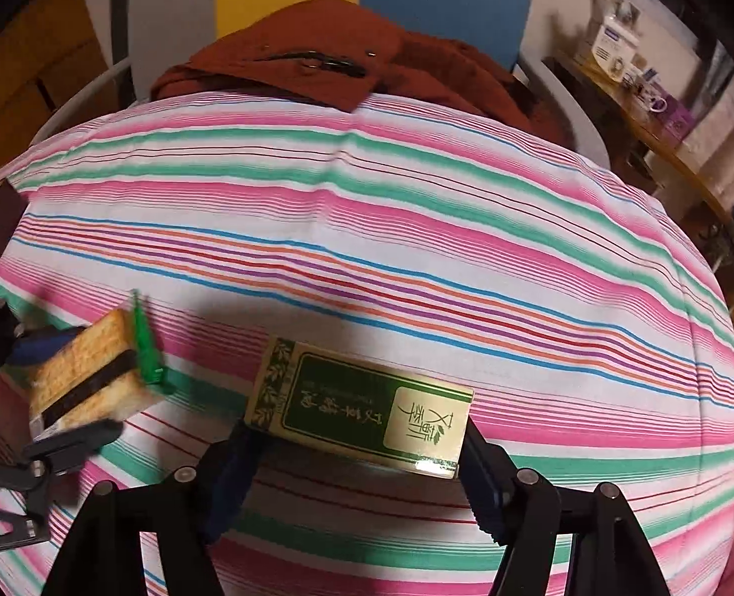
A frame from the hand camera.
**Question:** What's the depth of the striped tablecloth near (x=406, y=220) in this frame (mm)? Just the number.
**Answer:** 176

**Question:** Say which is more distant from the camera: the green tea box near (x=362, y=415) or point (x=519, y=332).
**Answer:** point (x=519, y=332)

**Question:** What distance separates point (x=423, y=318) from the camera (mm)? Just the number.
**Answer:** 148

**Question:** What's the depth to point (x=248, y=164) (mm)? Just the number.
**Answer:** 194

**Question:** Which of these two is further from the camera: point (x=233, y=227), point (x=414, y=430)?
**Answer:** point (x=233, y=227)

**Question:** Not the pixel distance, the real one: how far is the green tea box near (x=362, y=415) from the striped tablecloth near (x=406, y=220) (mm)? Just the number.
**Answer:** 122

**Question:** Distance of point (x=422, y=224) relative to point (x=423, y=318) (mm)? Just the number.
**Answer:** 60

**Question:** What distance is point (x=222, y=195) from the camera at (mm)? Just the number.
**Answer:** 180

